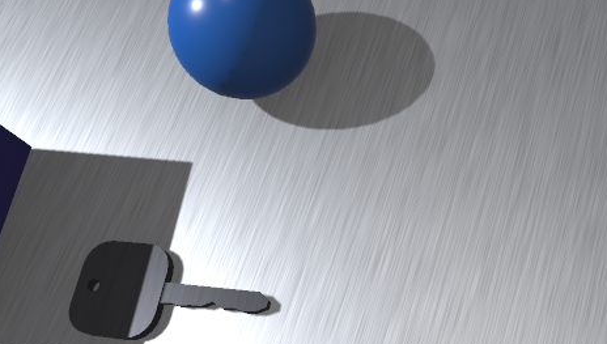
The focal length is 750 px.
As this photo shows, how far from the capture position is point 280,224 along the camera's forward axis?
219mm

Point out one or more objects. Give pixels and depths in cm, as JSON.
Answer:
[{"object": "key", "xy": [141, 292], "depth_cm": 22.1}, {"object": "ball", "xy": [241, 24], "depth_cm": 20.7}]

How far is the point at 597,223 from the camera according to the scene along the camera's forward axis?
18.8 centimetres

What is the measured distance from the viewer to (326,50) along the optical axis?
24.2 centimetres

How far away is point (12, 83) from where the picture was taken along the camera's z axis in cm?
27.9

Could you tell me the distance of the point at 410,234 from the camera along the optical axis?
205mm

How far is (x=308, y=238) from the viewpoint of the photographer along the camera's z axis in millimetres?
214

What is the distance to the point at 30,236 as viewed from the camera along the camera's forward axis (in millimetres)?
247
